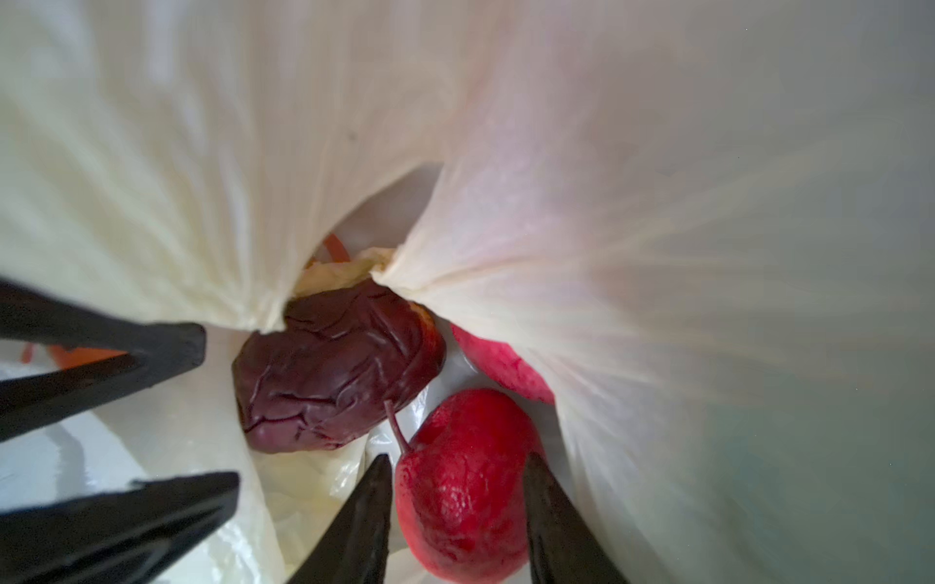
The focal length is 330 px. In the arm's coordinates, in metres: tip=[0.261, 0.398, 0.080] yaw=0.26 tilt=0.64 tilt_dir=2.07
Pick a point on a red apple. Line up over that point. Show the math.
Red apple: at (466, 495)
Spot straight below the gripper: (471, 450)
Offset right in the image ~ -0.001 m
Offset up in the image ~ -0.013 m
Image right, in the arm's axes = (cos(yaw), sin(yaw)) = (cos(0.26), sin(0.26)) = (0.966, 0.257)
Image up, in the arm's axes = (-sin(yaw), cos(yaw)) = (-0.257, 0.966)
Move = offset right * image right + offset up * image up = -0.001 * (0.966, 0.257) + (-0.013) * (-0.257, 0.966) = (0.002, -0.013) m
Goal = tip + move = (0.261, 0.398) + (0.002, -0.013) = (0.263, 0.385) m
Distance to move = sqrt(0.002**2 + (-0.013)**2) = 0.013 m
Lined up to begin with (within 0.02 m)? 0.013 < 0.02, so yes
